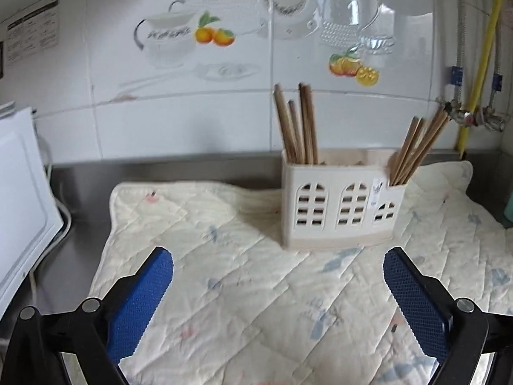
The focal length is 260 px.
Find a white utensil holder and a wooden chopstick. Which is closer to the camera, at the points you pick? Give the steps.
White utensil holder: at (338, 204), depth ≈ 36.3 cm
Wooden chopstick: at (300, 148), depth ≈ 32.1 cm
Depths: 32.1 < 36.3
Closer: wooden chopstick
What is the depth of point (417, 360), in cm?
20.6
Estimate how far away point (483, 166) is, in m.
0.537
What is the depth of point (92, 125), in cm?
39.5
